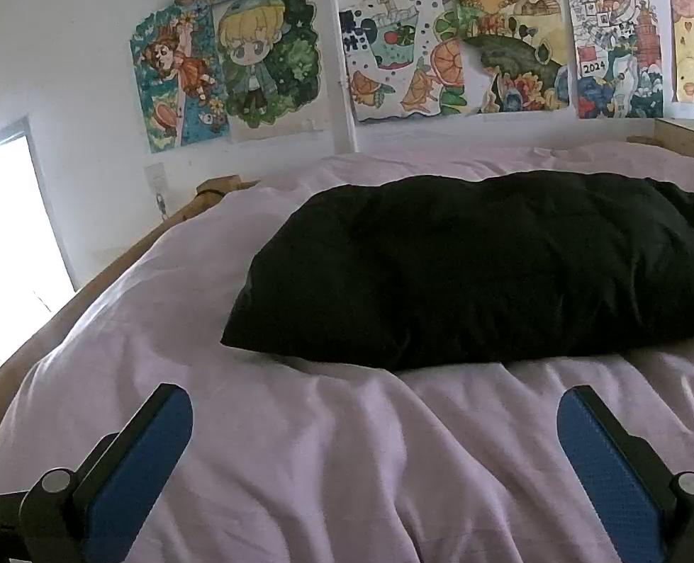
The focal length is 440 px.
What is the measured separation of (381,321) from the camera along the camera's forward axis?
301mm

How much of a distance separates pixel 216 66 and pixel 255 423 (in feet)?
2.992

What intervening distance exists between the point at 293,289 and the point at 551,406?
0.201 m

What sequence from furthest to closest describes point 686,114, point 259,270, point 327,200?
point 686,114 → point 327,200 → point 259,270

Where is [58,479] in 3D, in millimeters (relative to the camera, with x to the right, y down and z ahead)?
(-59, 41, 67)

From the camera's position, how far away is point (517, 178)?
0.374 metres

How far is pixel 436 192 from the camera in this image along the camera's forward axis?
0.383 metres

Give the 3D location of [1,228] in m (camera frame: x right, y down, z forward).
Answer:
(-1.221, -0.167, 1.158)

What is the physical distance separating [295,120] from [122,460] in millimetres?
970

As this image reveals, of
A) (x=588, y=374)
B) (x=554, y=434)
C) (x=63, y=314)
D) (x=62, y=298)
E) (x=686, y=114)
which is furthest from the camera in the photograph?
(x=62, y=298)

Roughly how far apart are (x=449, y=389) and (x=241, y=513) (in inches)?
6.22

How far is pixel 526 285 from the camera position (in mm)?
280

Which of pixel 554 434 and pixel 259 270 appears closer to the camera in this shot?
pixel 554 434

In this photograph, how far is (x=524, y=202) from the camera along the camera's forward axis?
0.334 m

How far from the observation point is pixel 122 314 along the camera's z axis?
38.6 cm

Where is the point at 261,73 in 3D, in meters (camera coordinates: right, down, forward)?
(-0.202, -0.479, 0.906)

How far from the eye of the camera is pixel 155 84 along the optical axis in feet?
3.082

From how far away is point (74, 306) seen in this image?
0.542 m

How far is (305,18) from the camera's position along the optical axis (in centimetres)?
83.7

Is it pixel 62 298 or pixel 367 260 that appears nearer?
pixel 367 260

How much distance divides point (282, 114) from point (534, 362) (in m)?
0.845

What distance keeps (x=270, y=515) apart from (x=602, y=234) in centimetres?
30.1

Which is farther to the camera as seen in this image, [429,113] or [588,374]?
[429,113]
